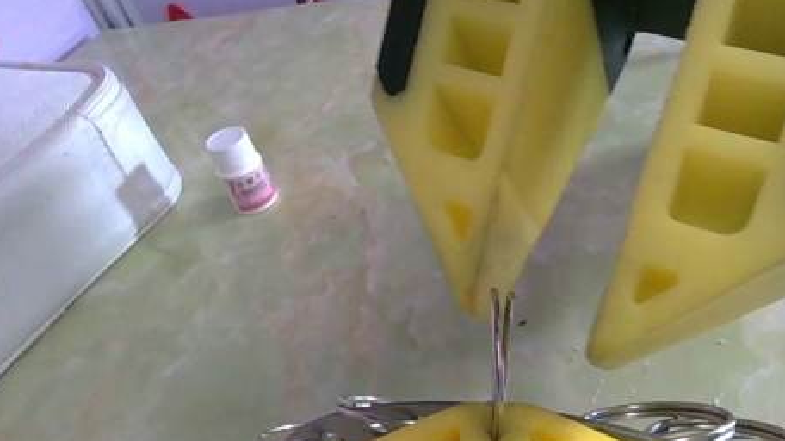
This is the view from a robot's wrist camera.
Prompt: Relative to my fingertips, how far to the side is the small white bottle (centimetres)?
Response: Left: 15.7 cm

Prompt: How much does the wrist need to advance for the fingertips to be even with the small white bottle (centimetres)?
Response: 29.2 cm

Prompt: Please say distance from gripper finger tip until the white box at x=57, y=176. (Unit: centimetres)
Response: 37.0 cm

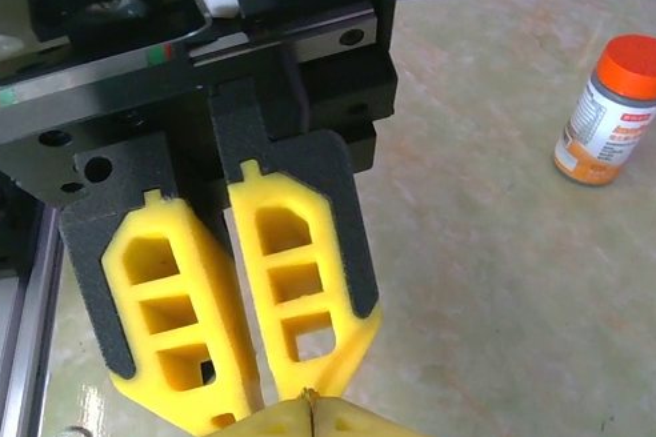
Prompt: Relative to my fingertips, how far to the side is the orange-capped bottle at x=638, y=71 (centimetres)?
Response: Right: 22.4 cm

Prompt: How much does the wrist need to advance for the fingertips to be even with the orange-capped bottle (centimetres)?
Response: 28.7 cm

